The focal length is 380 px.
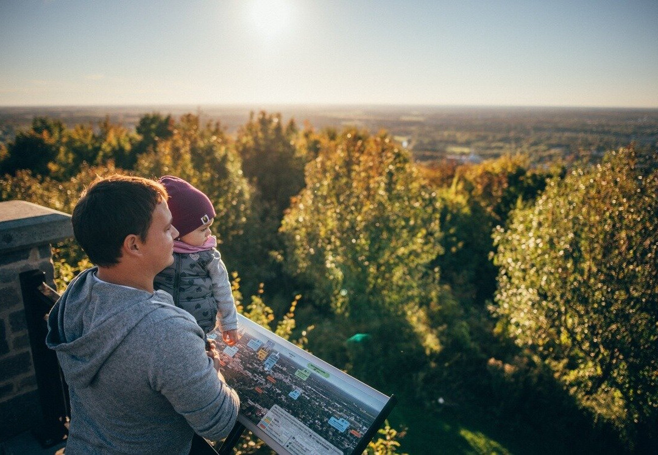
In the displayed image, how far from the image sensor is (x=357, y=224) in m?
10.7

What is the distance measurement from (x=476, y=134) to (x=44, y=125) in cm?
6622

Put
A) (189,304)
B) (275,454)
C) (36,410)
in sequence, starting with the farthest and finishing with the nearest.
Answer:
(275,454) > (36,410) > (189,304)

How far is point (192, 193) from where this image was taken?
2486 mm

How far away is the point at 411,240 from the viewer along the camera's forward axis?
1089 centimetres

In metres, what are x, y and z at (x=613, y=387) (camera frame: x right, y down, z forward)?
(6.33, 3.56, 8.38)

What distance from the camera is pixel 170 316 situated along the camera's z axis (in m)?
1.43

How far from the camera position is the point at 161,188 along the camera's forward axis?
1.59m

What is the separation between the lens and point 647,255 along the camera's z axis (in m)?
7.59

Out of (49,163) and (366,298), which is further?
(49,163)

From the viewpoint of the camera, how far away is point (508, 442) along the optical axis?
26.8ft

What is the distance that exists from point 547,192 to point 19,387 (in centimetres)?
1243

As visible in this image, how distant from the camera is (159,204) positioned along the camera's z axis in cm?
154

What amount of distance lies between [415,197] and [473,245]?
27.5 ft

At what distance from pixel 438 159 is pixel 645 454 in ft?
105

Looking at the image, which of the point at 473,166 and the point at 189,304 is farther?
the point at 473,166

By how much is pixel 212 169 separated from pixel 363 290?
6973 millimetres

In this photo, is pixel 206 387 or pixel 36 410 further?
pixel 36 410

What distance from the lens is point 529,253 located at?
998 cm

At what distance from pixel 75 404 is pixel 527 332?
10.2 metres

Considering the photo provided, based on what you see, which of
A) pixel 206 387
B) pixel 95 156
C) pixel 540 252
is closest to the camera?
pixel 206 387

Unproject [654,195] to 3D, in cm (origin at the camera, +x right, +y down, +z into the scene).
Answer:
(666, -66, 773)

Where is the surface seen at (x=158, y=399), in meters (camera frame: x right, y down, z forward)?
(-0.68, 0.69, 1.50)
